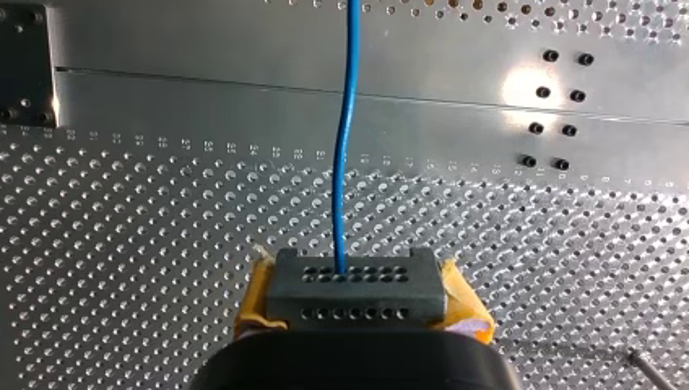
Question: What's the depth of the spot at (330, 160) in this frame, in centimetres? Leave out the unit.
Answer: 44.0

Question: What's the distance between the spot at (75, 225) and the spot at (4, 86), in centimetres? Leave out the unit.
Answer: 13.2

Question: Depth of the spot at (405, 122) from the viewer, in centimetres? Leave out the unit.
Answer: 43.0

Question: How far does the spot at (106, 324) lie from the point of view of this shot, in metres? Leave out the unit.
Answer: 0.491

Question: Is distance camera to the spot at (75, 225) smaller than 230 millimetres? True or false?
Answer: False

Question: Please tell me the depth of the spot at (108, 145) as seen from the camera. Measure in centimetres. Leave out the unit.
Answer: 43.4

